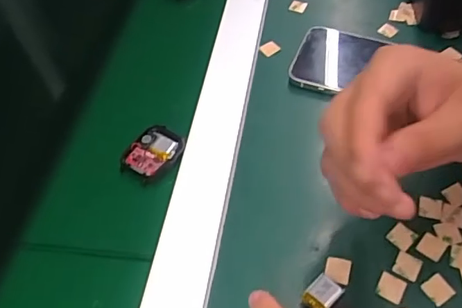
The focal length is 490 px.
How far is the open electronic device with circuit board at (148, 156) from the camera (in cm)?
38.3
